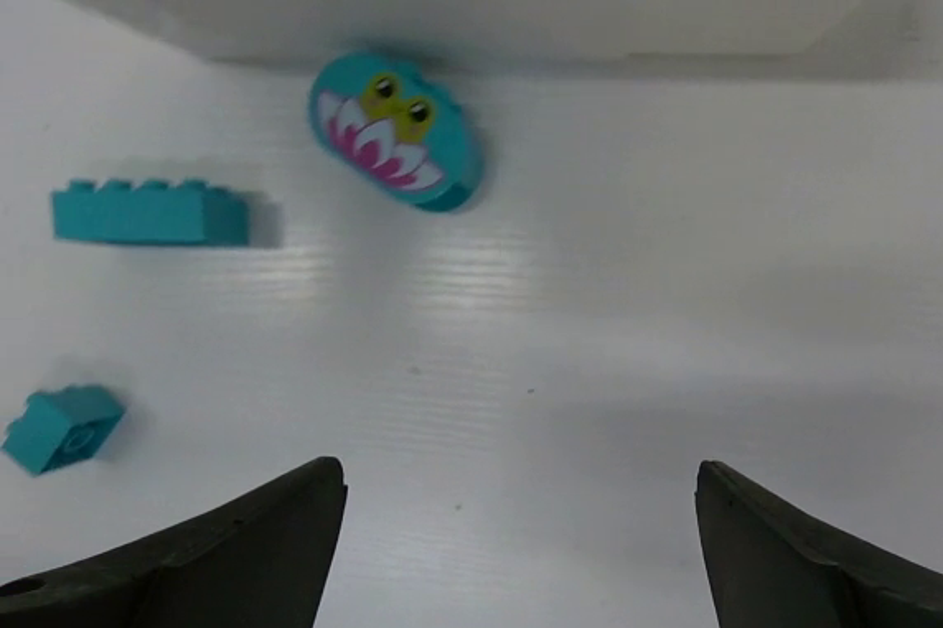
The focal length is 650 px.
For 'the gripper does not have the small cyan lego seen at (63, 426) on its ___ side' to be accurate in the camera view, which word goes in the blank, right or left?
Right
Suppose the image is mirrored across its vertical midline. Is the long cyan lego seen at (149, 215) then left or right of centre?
Right
